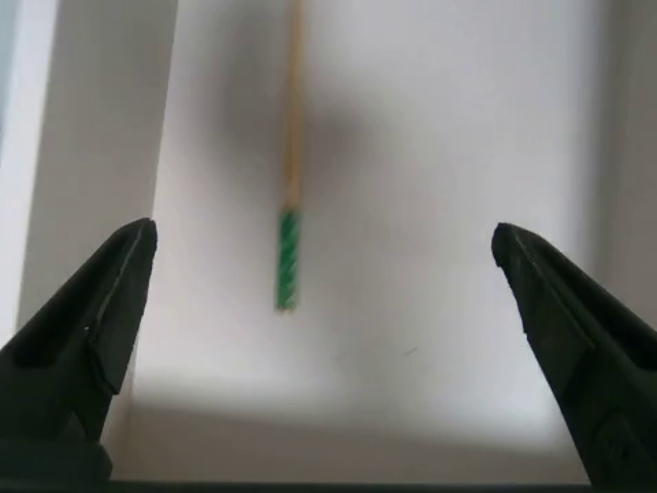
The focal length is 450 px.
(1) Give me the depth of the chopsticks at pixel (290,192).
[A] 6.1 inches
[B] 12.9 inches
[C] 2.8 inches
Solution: B
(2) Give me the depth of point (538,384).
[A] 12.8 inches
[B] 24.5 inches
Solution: A
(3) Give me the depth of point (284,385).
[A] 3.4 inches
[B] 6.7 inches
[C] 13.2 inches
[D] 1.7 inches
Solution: C
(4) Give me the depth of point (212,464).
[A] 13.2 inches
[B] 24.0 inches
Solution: A
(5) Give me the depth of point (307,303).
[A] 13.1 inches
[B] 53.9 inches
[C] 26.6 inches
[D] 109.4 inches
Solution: A
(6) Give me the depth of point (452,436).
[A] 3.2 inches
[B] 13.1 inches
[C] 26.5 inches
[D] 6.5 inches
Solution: B
